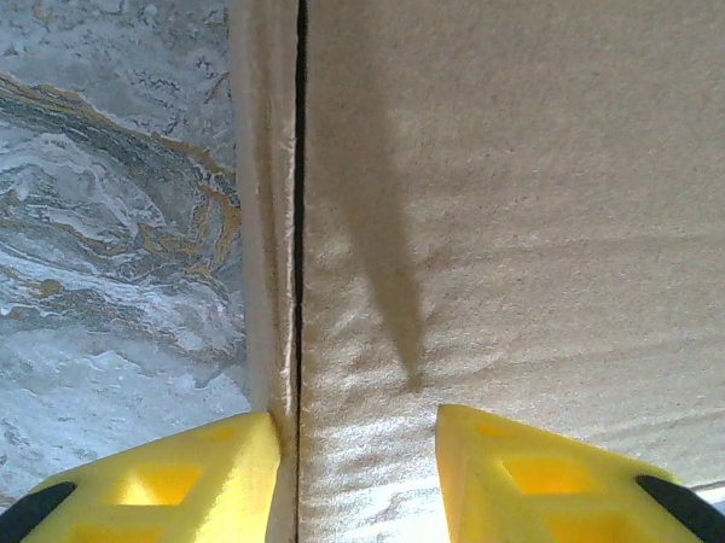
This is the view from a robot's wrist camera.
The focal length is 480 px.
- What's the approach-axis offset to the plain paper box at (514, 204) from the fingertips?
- 5.6 cm.
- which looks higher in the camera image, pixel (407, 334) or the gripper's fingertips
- Pixel (407, 334).
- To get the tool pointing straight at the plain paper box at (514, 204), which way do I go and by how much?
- Right: 4.5 cm, up: 2.8 cm.
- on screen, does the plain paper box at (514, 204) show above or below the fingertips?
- Above.
